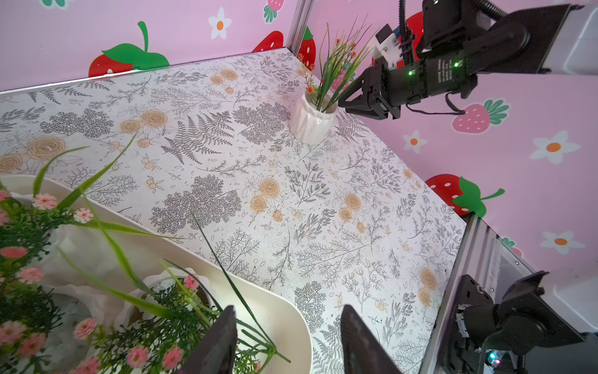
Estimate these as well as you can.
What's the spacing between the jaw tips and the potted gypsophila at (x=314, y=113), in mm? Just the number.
383

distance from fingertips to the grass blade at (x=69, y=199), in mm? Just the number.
200

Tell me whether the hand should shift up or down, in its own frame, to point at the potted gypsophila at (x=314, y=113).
up

